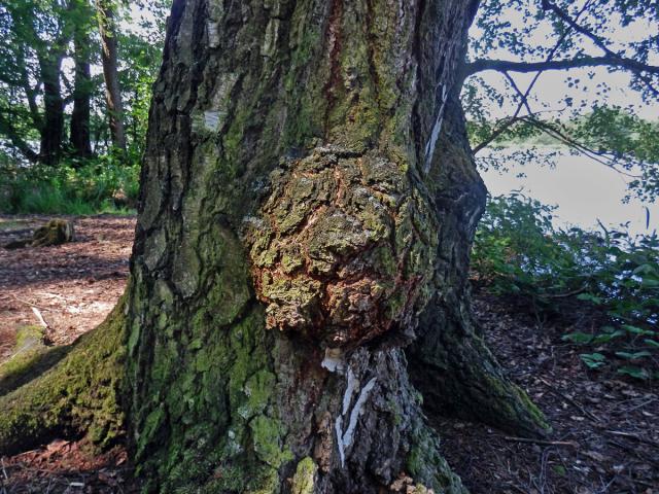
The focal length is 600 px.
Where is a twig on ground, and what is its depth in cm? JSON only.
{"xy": [541, 442], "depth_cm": 145.7}
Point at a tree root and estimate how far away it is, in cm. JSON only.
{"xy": [467, 376], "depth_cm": 153.4}
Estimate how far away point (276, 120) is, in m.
1.00
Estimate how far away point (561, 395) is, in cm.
172.9
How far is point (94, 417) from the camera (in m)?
1.21
